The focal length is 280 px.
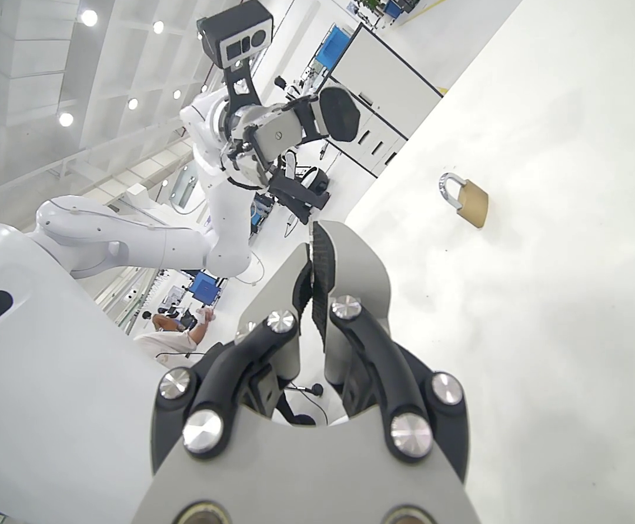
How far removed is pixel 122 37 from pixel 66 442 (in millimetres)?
5379

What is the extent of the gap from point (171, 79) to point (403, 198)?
21.507 ft

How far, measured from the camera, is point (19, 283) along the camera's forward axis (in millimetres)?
280

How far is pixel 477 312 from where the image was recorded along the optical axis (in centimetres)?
26.1

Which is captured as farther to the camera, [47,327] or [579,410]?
[47,327]

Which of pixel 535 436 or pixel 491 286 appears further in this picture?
pixel 491 286

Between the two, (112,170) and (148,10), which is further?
(112,170)

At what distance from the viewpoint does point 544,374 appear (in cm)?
19.1

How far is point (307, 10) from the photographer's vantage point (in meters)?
4.897

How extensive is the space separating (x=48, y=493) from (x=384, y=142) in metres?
2.548

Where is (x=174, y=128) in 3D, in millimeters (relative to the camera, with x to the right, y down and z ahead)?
(-3206, -3045, 5953)

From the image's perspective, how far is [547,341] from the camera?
7.86 inches

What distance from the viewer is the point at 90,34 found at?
3053mm

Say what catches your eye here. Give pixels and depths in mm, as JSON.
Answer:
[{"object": "brass padlock", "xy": [470, 201], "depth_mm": 295}]

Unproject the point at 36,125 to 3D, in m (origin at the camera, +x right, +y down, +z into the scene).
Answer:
(-3.780, -1.818, 3.193)

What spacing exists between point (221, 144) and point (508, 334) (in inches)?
14.98

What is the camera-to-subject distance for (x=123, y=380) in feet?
1.060

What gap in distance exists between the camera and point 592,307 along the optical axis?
0.184 meters
